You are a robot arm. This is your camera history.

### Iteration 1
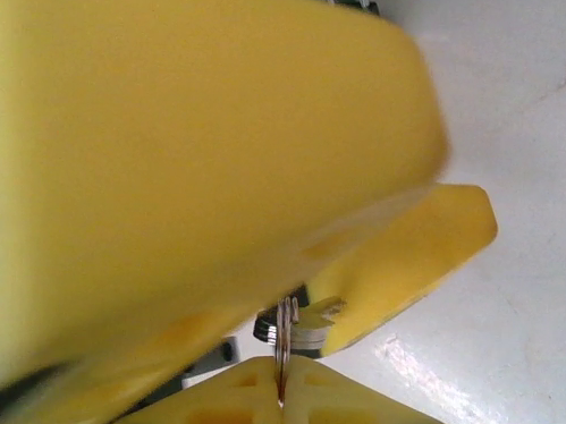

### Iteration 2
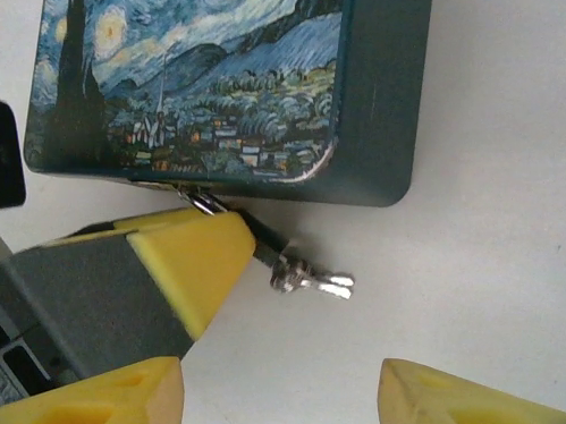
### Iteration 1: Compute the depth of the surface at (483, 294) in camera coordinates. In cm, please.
About 21.1 centimeters

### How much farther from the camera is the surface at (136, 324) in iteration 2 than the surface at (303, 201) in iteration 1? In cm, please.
8.8 centimeters

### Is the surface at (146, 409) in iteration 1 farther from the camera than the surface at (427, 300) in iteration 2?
No

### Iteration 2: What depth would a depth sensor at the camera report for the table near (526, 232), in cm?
About 16.0 centimeters

